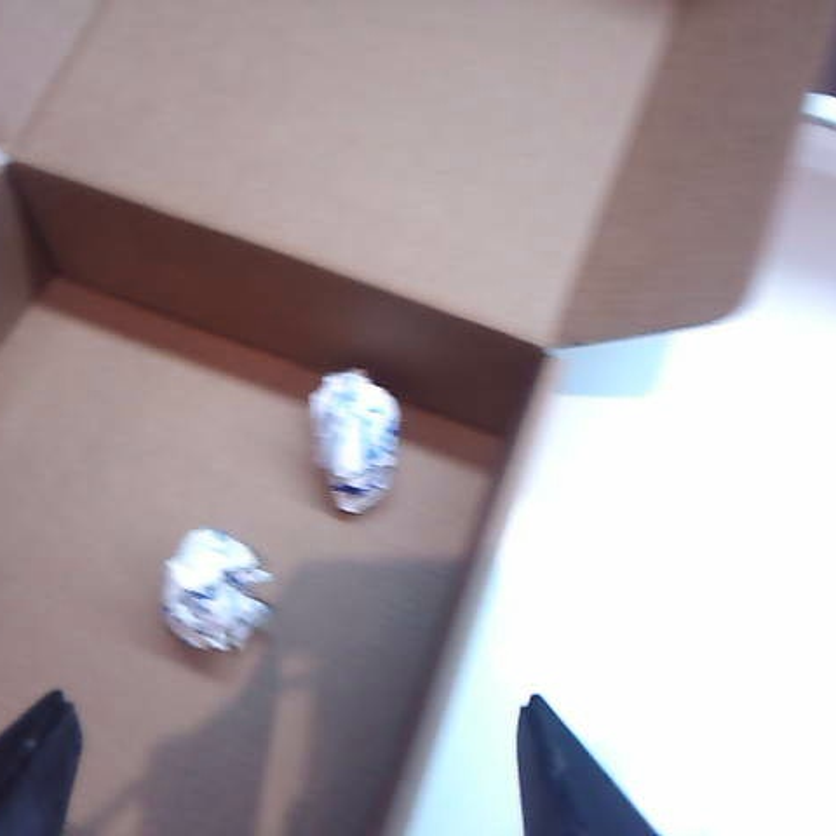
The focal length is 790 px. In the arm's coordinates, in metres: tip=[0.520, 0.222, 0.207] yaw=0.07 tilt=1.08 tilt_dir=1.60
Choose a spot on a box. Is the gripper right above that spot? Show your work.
Box: at (251, 199)
Spot straight below the gripper: (301, 818)
Error right in the picture ≈ -0.030 m
Error up in the picture ≈ 0.180 m
Picture right, in the arm's axes = (cos(yaw), sin(yaw)) = (cos(0.07), sin(0.07)) = (0.998, 0.070)
Picture up, in the arm's axes = (-sin(yaw), cos(yaw)) = (-0.070, 0.998)
Move = error right * picture right + error up * picture up = -0.030 * (0.998, 0.070) + 0.180 * (-0.070, 0.998) = (-0.043, 0.178) m
Target = tip + move = (0.520, 0.222) + (-0.043, 0.178) = (0.477, 0.400) m
Length of the move = sqrt((-0.043)^2 + 0.178^2) = 0.183 m
Lined up (within 0.02 m)? 0.183 >= 0.02, so no
